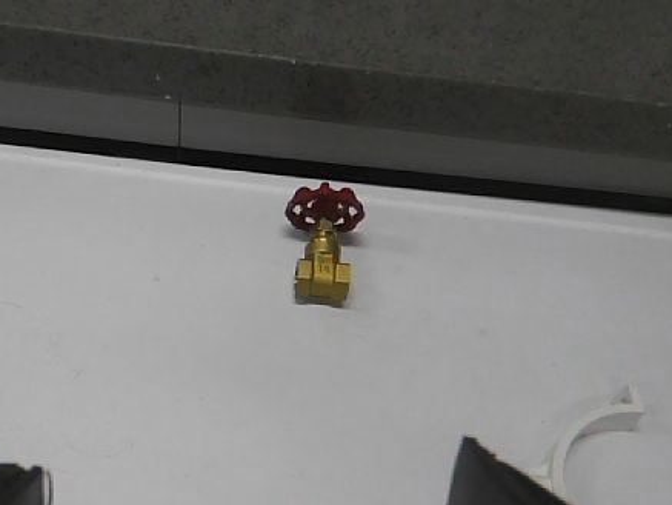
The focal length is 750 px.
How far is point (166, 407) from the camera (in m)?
0.427
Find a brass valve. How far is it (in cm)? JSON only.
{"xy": [323, 211], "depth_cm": 49.7}
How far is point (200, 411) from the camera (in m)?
0.428
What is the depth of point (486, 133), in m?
0.518
